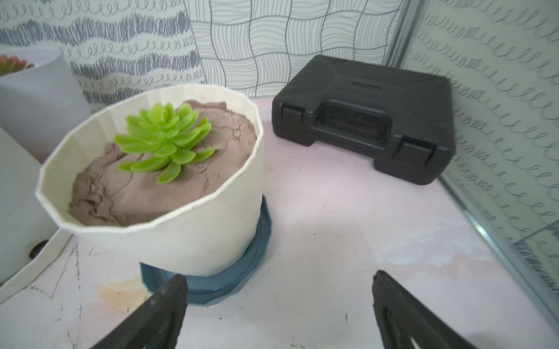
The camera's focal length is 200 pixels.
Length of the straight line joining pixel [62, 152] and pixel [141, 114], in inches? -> approximately 2.1 inches
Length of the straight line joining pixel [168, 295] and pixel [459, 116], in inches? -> approximately 16.4 inches
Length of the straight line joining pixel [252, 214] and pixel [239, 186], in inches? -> approximately 1.9 inches
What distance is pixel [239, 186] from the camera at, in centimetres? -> approximately 11.4 centimetres
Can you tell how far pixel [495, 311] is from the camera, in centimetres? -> approximately 17.0 centimetres
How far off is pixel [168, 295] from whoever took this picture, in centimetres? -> approximately 8.2 centimetres
